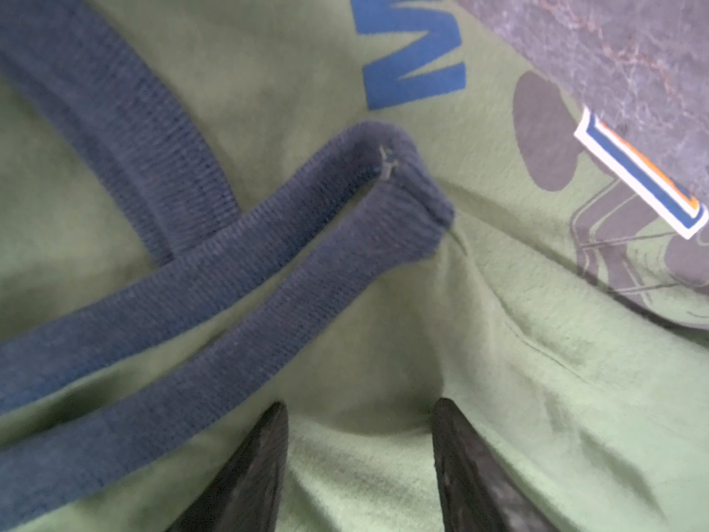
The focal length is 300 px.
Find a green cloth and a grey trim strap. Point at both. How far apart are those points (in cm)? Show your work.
Green cloth: pixel (628, 411), depth: about 10.7 cm
Grey trim strap: pixel (55, 48), depth: about 6.8 cm
Difference across the image: about 19.3 cm
Depth difference = 10.7 - 6.8 = 3.9 cm
Distance = sqrt(difference across the image^2 + depth difference^2) = sqrt(19.3^2 + 3.9^2) = 19.7 cm
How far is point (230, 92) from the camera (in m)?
0.080
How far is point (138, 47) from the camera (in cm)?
7.4
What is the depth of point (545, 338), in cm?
10.0
